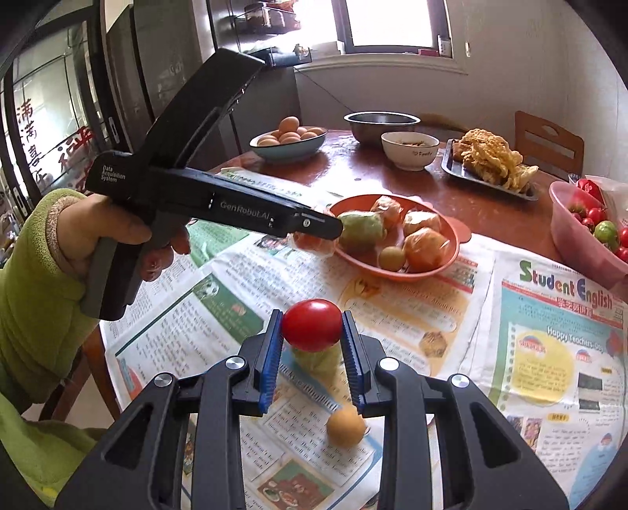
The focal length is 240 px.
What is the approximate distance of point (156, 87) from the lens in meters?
1.167

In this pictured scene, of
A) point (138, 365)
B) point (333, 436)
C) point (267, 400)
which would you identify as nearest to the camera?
point (267, 400)

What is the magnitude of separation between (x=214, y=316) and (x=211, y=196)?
15.0 centimetres

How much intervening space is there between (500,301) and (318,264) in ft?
0.646

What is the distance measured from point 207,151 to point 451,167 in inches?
35.20

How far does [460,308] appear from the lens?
7.41 inches

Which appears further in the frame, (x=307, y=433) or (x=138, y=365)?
(x=138, y=365)

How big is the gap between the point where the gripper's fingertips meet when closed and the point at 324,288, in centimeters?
10.3

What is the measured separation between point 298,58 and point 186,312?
114.1 centimetres

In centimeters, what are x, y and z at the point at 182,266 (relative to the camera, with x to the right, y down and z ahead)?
(-16.8, 1.0, 28.3)

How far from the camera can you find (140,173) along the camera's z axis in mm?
96

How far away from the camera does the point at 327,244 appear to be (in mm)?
194

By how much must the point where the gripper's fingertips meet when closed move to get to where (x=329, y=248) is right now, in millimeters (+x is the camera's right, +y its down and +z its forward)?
(14, -45, 69)

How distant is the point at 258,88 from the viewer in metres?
0.851

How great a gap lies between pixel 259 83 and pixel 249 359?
1127 mm

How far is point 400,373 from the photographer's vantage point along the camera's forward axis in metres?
0.069

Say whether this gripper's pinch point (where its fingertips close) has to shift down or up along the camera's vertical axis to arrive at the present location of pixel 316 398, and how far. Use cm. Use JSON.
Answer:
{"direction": "down", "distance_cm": 6.5}

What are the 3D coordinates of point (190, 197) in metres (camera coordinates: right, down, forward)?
(-0.058, -0.030, 0.103)

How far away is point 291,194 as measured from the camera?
37.4 cm

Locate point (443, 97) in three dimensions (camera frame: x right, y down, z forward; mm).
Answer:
(656, -801, 856)

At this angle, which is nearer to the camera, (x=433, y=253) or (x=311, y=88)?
(x=433, y=253)

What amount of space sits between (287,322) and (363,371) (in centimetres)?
5.1

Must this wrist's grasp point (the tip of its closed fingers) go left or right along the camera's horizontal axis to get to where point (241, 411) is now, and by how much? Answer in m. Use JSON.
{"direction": "left", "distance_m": 0.023}

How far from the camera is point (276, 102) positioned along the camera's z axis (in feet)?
3.243

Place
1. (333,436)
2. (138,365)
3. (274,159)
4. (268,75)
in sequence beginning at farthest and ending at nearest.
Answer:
(268,75) → (274,159) → (138,365) → (333,436)

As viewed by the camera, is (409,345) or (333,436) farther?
(409,345)

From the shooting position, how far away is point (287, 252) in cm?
27.5
